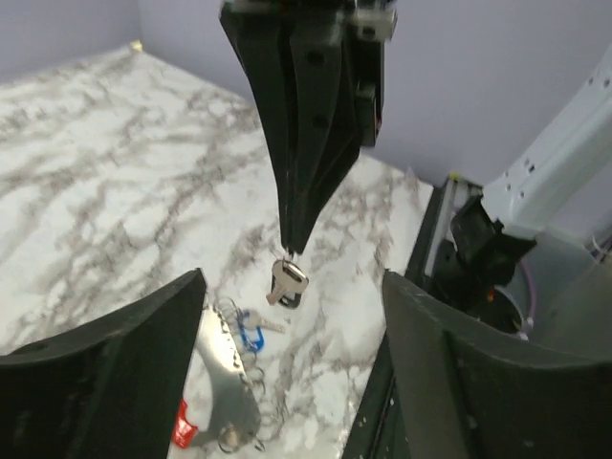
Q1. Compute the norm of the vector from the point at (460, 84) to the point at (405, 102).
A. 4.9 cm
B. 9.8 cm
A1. B. 9.8 cm

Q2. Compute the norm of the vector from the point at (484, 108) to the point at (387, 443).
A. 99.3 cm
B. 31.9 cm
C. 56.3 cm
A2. C. 56.3 cm

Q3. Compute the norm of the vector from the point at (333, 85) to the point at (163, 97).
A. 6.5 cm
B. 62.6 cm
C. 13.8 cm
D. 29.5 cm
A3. B. 62.6 cm

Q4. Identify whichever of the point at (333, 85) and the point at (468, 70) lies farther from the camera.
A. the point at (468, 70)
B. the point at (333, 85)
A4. A. the point at (468, 70)

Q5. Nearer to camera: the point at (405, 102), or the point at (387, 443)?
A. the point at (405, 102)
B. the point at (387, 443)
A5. B. the point at (387, 443)

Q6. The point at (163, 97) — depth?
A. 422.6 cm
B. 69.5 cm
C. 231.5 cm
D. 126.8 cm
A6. B. 69.5 cm

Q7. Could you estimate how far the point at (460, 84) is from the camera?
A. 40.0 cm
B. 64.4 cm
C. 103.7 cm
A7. B. 64.4 cm

